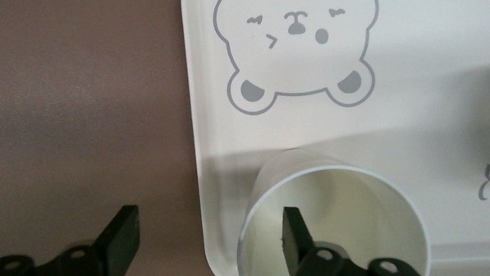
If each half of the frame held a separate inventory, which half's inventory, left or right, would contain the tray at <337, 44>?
Right
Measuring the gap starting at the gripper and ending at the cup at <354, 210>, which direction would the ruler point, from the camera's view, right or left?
Right
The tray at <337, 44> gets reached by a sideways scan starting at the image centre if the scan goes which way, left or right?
Right
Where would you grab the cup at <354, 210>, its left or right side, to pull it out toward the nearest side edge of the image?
Right
